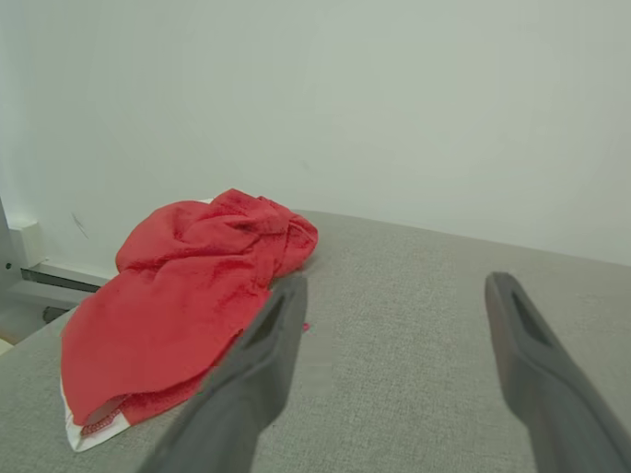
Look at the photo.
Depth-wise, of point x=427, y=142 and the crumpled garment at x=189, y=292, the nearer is the crumpled garment at x=189, y=292.
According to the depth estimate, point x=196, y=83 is 751 millimetres from the camera.
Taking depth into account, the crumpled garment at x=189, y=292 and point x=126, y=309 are 41 millimetres apart.
